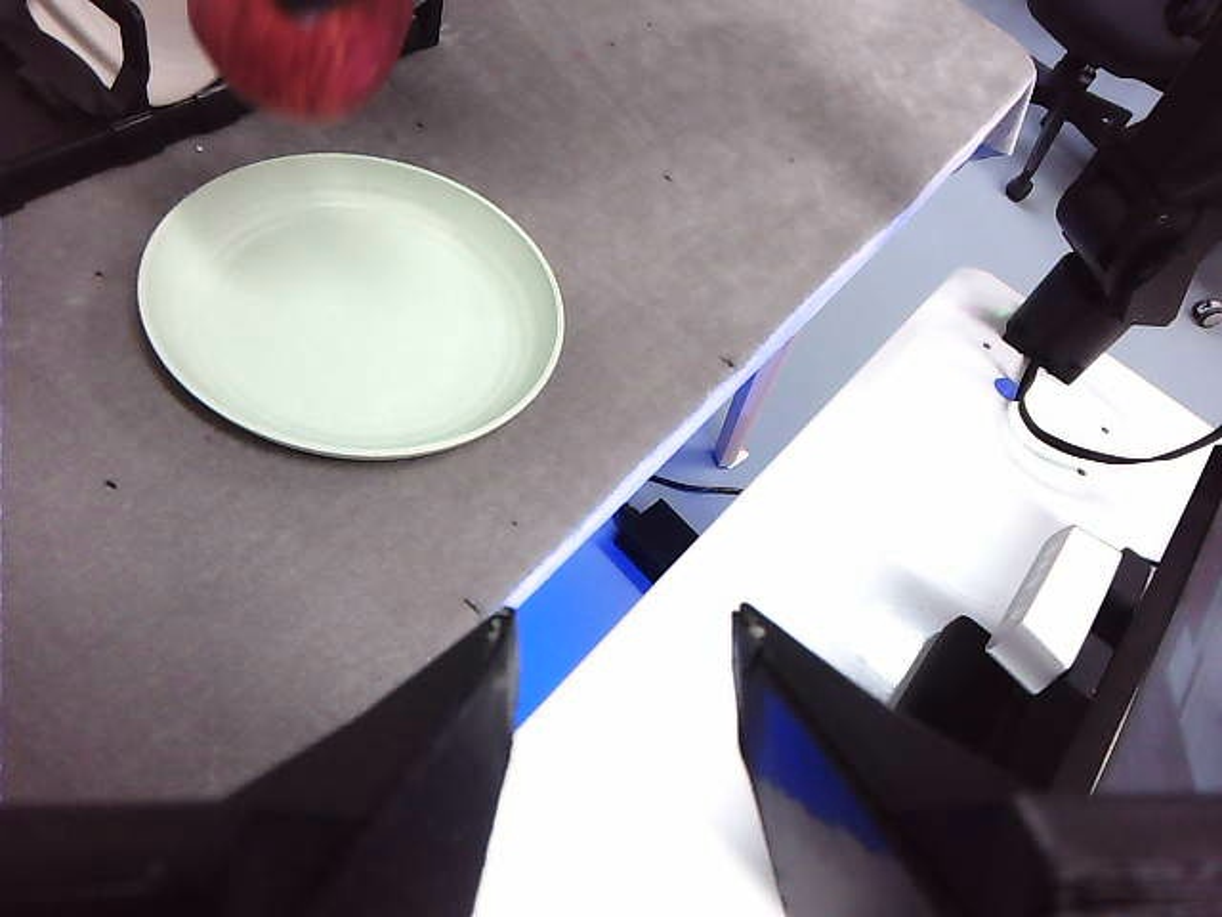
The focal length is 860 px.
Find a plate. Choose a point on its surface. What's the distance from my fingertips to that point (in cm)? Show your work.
Where the fingertips would meet: at (624, 634), depth ≈ 13.3 cm
Plate: at (348, 300), depth ≈ 44.4 cm
Forward = object depth − fingertip depth = 44.4 − 13.3 = 31.1 cm
Right of the fingertips ≈ -14.1 cm
Down from the fingertips ≈ -10.8 cm
Distance = √(forward² + right² + down²) = √(31.1² + (-14.1)² + (-10.8)²) = 35.8 cm
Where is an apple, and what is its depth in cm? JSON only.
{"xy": [304, 50], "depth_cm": 32.8}
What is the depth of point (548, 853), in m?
0.335
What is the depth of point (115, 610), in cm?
33.7
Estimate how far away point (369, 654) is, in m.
0.355
